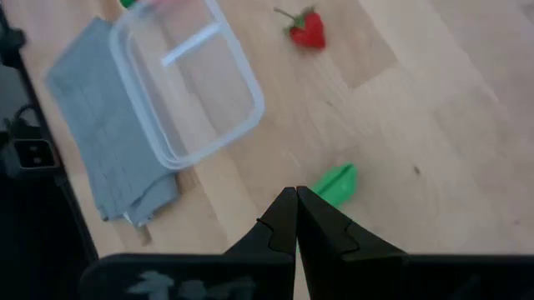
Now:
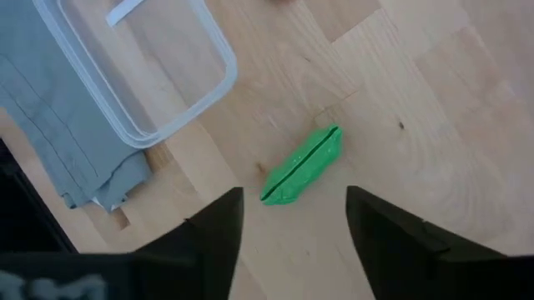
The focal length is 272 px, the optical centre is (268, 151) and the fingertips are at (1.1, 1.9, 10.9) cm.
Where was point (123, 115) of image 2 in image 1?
[163, 140]
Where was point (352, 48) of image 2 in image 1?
[371, 96]
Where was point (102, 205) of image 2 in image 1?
[130, 220]
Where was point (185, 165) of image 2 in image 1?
[209, 191]
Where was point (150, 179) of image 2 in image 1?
[176, 201]
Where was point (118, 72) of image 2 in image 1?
[164, 105]
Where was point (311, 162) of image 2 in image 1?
[326, 196]
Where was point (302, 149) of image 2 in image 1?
[318, 184]
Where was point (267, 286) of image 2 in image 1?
out of view
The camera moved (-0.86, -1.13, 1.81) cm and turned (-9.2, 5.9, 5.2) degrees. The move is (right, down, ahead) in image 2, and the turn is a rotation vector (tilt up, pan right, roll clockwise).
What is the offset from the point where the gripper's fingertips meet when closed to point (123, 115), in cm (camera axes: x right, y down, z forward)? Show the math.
Match in image 1: (163, 140)
Lens distortion: small
Corrected for the turn = (163, 140) rotated by (9.2, -5.9, -5.2) degrees = (124, 106)
Shift in y = 106 - 115 = -9 px, too small to triangulate
Estimated depth ≈ 24.0 cm
Right of the camera = (x - centre x) × depth / focal length = (123 - 268) × 24.0 / 272 = -12.8 cm
Down from the camera = (y - centre y) × depth / focal length = (115 - 151) × 24.0 / 272 = -3.2 cm
Offset = (right, down, depth) - fingertips = (-12.8, -3.2, 24.0) - (1.1, 1.9, 10.9) = (-13.9, -5.1, 13.1) cm
If I closed now, would that point be between the fingertips? no
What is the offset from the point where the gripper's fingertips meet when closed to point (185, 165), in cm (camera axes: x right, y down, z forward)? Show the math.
Match in image 1: (209, 191)
Lens distortion: small
Corrected for the turn = (209, 191) rotated by (9.2, -5.9, -5.2) degrees = (182, 154)
Shift in y = 154 - 165 = -11 px
Pixels from centre = 154 - 151 = 3 px
Depth = (focal length × move down - pixels from centre × move ahead) / shift = (272 × (-1.13) - 3 × 1.81) / (-11) = (-307.36 - 5.43) / (-11) = -312.79 / (-11) = 28.4 cm
Right of the camera = (x - centre x) × depth / focal length = (185 - 268) × 28.4 / 272 = -8.7 cm
Down from the camera = (y - centre y) × depth / focal length = (165 - 151) × 28.4 / 272 = 1.5 cm
Offset = (right, down, depth) - fingertips = (-8.7, 1.5, 28.4) - (1.1, 1.9, 10.9) = (-9.8, -0.4, 17.5) cm
If I closed now, would that point be between the fingertips? no
